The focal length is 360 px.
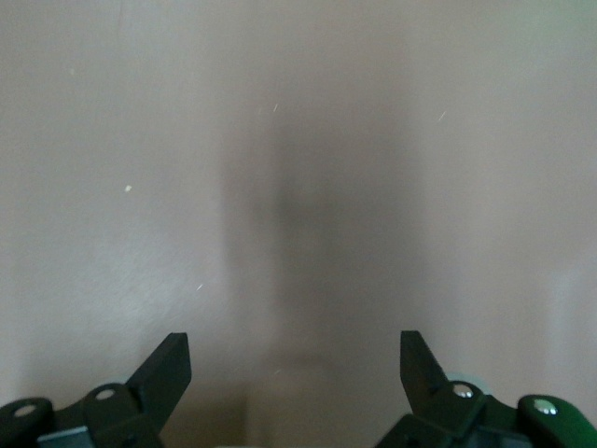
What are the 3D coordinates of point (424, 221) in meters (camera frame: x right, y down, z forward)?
(0.121, -0.006, 0.355)

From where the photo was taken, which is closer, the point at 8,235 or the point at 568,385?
the point at 8,235

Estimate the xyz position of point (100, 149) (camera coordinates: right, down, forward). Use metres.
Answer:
(-0.168, -0.065, 0.299)

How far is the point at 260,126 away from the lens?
325 mm

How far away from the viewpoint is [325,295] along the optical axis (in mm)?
336

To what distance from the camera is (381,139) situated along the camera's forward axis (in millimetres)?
347

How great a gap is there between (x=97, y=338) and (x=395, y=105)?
0.34 meters

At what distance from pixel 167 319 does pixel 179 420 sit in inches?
3.50

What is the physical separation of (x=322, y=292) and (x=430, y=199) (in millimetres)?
141

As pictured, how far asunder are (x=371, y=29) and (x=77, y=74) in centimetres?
26.6

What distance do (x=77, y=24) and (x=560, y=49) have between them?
47.6 cm

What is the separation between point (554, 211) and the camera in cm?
38.4

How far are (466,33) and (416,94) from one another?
3.54 inches

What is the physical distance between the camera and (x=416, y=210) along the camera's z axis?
35.3cm

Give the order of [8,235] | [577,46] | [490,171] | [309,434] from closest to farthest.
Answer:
[8,235], [309,434], [490,171], [577,46]

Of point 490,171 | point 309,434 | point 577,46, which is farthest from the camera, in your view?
point 577,46

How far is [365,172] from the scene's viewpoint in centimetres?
34.3

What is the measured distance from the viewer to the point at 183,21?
31.3 centimetres

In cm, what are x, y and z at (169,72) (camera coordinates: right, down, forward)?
(-11.4, -13.4, 31.0)

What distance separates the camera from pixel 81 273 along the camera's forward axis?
0.29m

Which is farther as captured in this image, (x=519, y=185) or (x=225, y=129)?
(x=519, y=185)

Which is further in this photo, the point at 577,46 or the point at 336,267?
the point at 577,46

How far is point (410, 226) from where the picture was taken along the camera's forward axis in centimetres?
35.2
